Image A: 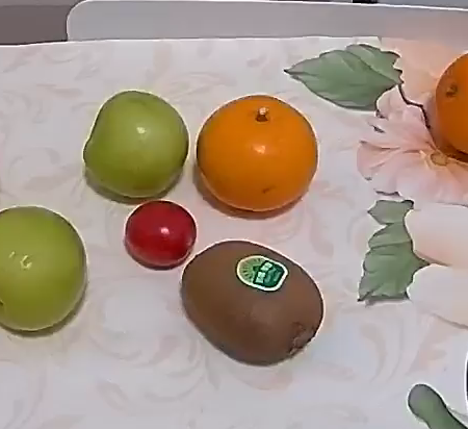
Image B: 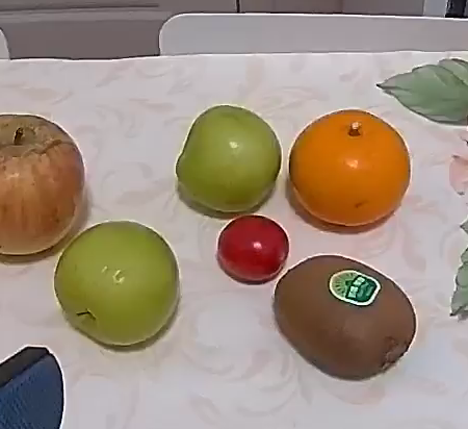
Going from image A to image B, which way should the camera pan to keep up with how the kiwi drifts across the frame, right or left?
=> right
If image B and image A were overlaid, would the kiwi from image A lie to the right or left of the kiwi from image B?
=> left
